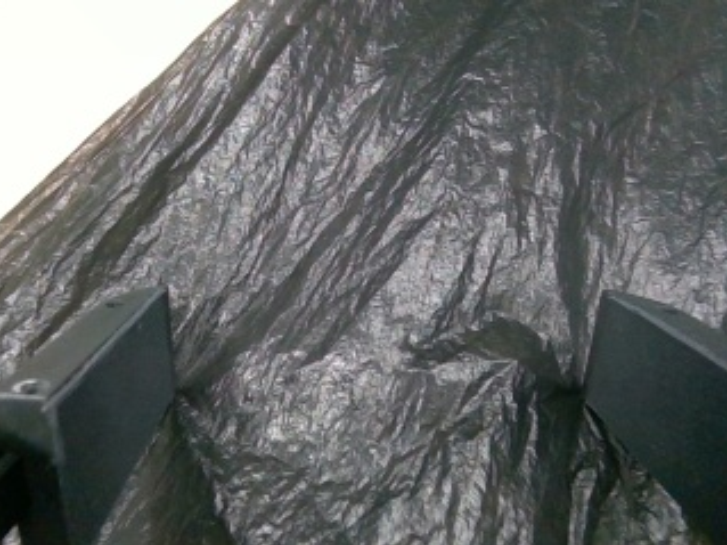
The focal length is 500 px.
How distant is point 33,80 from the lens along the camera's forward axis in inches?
5.39

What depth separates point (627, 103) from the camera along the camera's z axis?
0.143 m

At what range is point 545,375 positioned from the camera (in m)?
0.103

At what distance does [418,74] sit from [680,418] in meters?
0.111

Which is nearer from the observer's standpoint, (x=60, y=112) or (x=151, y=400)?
(x=151, y=400)

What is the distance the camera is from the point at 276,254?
11.3 cm

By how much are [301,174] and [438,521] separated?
0.083 meters

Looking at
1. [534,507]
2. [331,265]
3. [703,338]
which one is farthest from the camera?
[331,265]

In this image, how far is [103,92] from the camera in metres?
0.136

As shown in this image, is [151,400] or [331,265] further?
[331,265]

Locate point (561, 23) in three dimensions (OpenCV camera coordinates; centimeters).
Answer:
(6.2, -7.8, 15.9)

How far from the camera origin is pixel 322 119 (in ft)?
0.439

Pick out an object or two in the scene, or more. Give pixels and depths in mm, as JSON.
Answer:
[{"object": "bag", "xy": [361, 206], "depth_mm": 121}]

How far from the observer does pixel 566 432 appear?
92mm

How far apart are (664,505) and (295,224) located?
8.9 cm

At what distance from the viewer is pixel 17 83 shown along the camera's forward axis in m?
0.136

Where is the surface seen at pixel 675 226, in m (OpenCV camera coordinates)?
(0.074, -0.011, 0.123)

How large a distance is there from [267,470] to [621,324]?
2.59 inches
